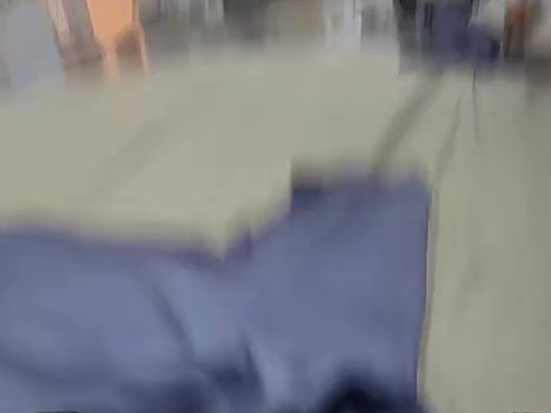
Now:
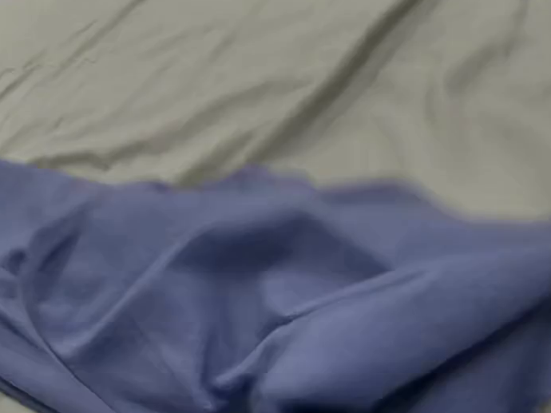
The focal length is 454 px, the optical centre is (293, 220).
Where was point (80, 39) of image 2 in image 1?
[64, 198]
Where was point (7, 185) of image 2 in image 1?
[25, 338]
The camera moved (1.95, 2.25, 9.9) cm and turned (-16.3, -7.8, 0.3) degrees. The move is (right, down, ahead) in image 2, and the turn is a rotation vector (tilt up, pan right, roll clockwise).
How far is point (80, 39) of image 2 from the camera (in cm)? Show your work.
In image 1: (64, 198)
Lens distortion: too large to triangulate
Depth ≈ 48.0 cm
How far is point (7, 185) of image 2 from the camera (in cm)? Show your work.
In image 1: (25, 338)
Lens distortion: too large to triangulate
Depth ≈ 26.9 cm
